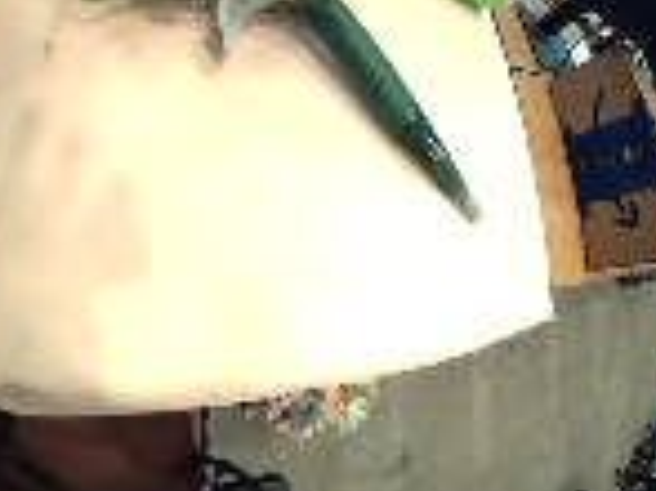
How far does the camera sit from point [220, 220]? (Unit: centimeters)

That's 22.8 centimeters.

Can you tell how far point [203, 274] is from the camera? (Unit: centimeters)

Its depth is about 22.0 centimeters.

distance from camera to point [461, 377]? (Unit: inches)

Somewhere near 51.4 inches.

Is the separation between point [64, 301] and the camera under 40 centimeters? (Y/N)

Y

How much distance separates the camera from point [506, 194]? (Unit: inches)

Estimated at 14.1 inches.

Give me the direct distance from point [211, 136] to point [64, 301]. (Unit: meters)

My estimate is 0.151 meters.

